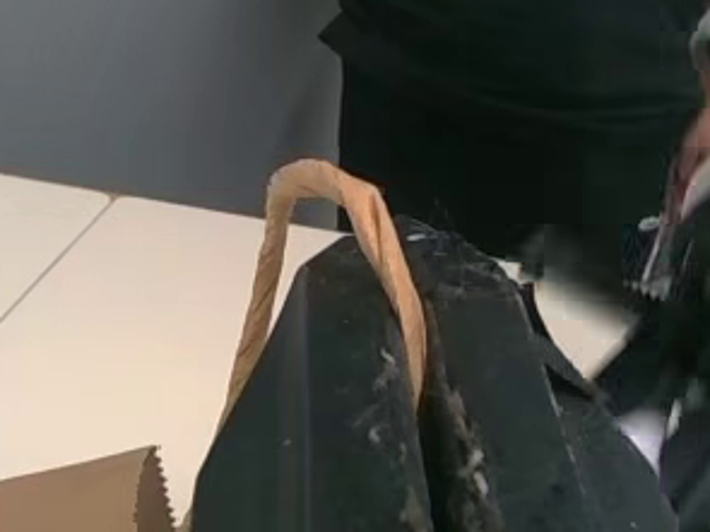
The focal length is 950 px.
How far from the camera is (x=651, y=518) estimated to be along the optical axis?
0.208 ft

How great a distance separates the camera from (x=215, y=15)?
2.969 feet

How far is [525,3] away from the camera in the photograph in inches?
34.34

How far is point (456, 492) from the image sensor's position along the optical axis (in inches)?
2.43

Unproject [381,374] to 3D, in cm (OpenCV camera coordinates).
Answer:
(0.2, 0.8, 6.8)

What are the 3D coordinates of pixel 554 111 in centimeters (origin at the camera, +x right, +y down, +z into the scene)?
(19.0, -14.8, 90.5)

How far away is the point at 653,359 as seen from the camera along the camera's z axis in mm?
202

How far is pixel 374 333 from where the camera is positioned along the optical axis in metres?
0.07

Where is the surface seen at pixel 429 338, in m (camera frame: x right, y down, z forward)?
(0.005, 0.005, 0.071)

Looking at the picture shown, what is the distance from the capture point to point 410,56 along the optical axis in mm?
917

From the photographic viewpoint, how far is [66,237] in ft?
1.97

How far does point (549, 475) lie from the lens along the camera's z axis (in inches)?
2.44
